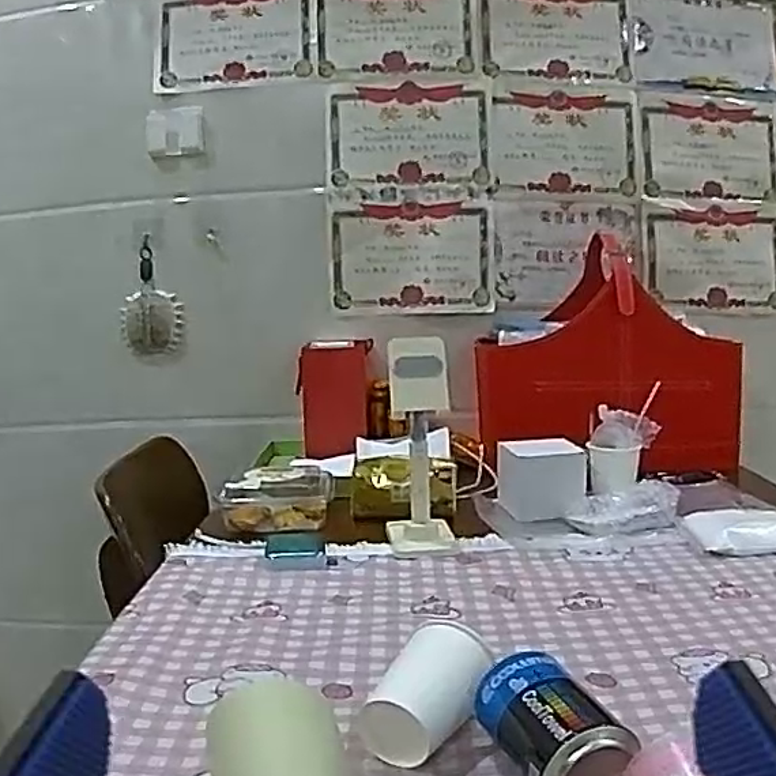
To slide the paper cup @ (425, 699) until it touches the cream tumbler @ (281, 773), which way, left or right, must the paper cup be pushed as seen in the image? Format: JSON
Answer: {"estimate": "left"}
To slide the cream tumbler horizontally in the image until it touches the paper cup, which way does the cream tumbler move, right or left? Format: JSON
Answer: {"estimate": "right"}
